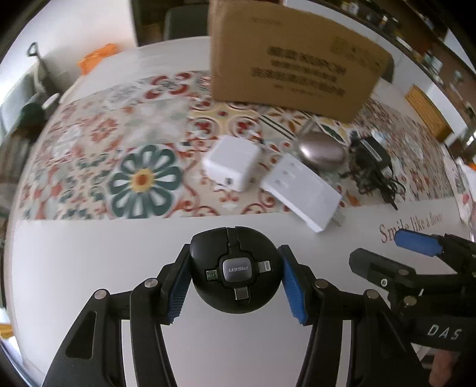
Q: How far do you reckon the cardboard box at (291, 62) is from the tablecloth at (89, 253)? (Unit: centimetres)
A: 30.9 cm
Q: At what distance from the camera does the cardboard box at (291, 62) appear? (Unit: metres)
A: 0.162 m
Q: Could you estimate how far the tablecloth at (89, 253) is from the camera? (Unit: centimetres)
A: 13.9 cm
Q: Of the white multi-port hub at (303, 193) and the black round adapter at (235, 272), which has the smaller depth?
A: the black round adapter
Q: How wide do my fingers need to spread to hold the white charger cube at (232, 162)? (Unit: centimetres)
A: 4.6 cm
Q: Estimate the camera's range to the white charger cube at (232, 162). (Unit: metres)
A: 0.158 m
